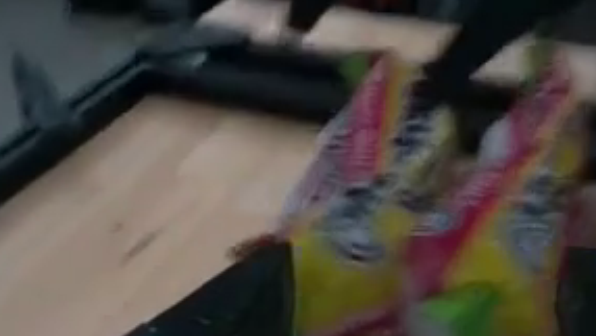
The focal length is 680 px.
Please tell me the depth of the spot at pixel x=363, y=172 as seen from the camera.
roughly 17 cm
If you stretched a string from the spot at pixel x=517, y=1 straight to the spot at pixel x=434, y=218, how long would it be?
roughly 6 cm
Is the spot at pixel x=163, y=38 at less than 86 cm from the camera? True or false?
true
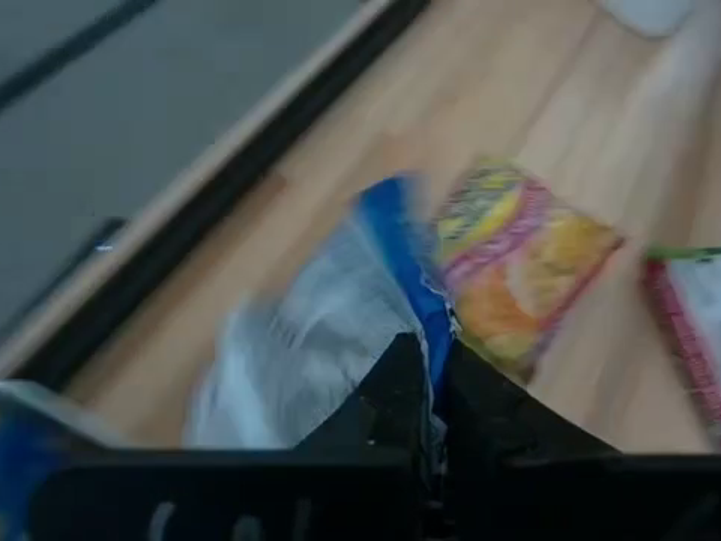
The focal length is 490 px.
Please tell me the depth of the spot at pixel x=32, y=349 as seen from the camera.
roughly 23 cm
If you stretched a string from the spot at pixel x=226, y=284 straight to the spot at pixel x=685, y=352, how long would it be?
roughly 28 cm
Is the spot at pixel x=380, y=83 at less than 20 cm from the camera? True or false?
false
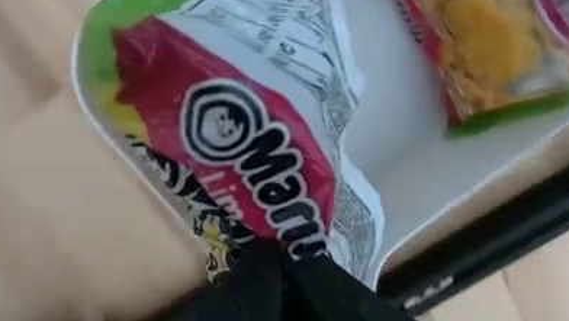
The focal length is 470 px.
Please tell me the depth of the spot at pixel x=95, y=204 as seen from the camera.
roughly 22 cm
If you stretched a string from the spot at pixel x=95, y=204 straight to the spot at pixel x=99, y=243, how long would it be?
roughly 2 cm
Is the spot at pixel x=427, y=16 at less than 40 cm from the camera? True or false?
true
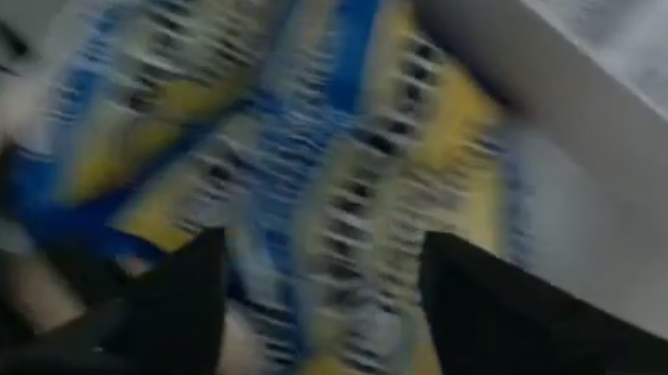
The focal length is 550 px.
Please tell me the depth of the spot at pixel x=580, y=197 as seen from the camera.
roughly 21 cm
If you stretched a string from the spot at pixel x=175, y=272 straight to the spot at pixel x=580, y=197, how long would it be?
roughly 17 cm
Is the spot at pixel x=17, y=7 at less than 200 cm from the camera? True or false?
true
